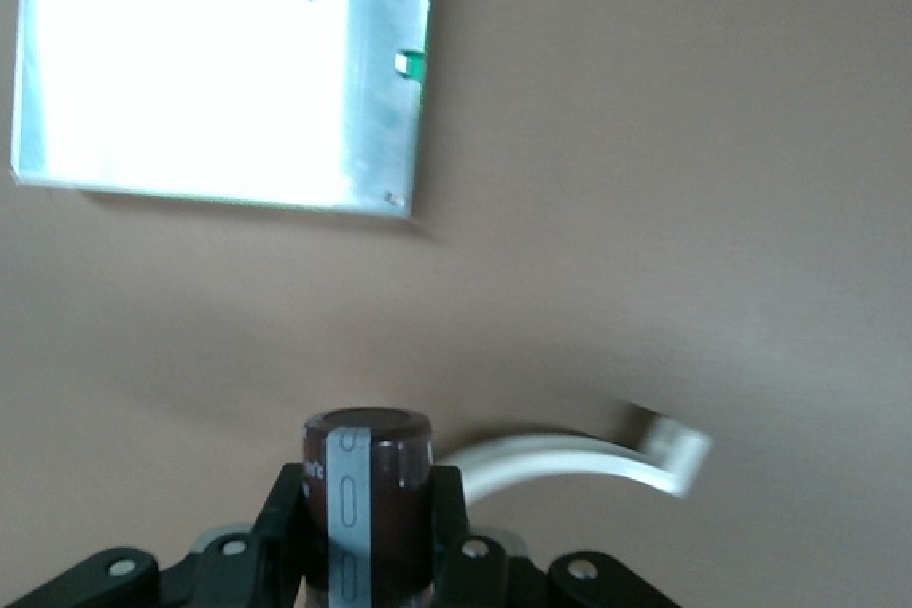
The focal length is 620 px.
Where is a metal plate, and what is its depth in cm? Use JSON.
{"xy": [220, 50], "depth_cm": 19.7}
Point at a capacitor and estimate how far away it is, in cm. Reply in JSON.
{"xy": [365, 456], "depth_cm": 12.9}
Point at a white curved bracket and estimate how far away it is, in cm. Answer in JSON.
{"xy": [666, 463], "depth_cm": 22.6}
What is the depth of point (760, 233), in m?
0.242
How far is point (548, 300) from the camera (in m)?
0.243
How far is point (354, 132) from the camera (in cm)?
19.9
